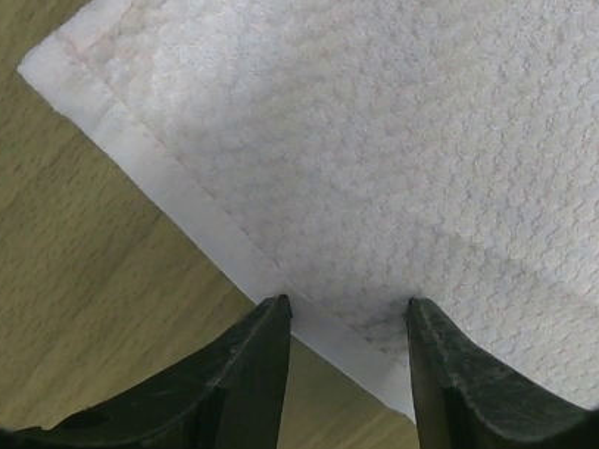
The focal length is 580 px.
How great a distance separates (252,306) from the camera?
0.153 metres

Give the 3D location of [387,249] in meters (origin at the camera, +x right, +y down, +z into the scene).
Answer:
(0.022, 0.006, 0.144)

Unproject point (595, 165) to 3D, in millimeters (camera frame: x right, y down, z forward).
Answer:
(71, -14, 130)

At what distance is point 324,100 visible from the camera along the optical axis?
0.429ft

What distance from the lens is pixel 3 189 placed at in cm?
14.6

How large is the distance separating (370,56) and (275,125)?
0.026 m

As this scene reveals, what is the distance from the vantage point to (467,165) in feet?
0.438

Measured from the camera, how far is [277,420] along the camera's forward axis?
0.423ft

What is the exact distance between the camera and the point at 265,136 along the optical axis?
135mm

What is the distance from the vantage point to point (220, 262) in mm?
149

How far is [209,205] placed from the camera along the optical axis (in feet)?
0.470

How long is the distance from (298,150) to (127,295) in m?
0.060

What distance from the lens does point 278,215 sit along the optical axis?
143mm

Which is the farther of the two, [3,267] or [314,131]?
[3,267]

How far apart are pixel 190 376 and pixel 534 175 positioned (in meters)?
0.091

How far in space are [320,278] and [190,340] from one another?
0.040 meters

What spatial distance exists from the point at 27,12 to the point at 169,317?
7.8cm

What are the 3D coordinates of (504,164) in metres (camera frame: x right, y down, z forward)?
(0.049, -0.014, 0.132)

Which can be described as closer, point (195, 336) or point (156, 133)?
point (156, 133)

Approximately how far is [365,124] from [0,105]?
0.082 meters
